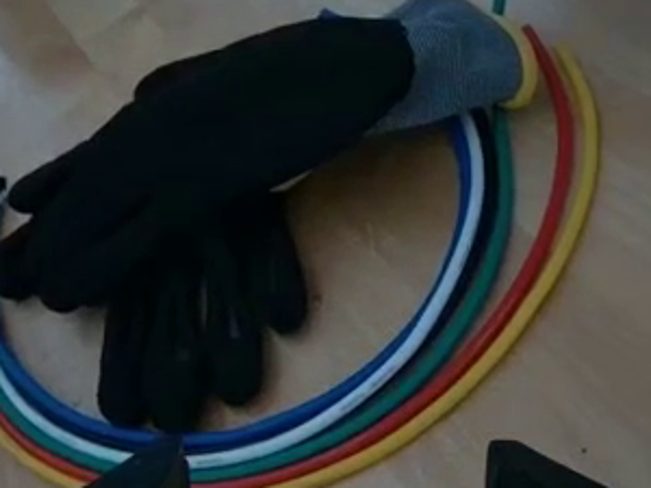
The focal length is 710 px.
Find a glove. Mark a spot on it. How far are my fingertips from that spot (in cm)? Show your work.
Where the fingertips would meet: at (335, 460), depth ≈ 10.9 cm
Glove: at (220, 291), depth ≈ 26.3 cm
Forward = object depth − fingertip depth = 26.3 − 10.9 = 15.4 cm
Right of the fingertips ≈ -2.8 cm
Down from the fingertips ≈ -3.7 cm
Distance = √(forward² + right² + down²) = √(15.4² + (-2.8)² + (-3.7)²) = 16.1 cm
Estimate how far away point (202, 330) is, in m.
0.26
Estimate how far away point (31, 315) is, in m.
0.31
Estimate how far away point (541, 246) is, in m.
0.23
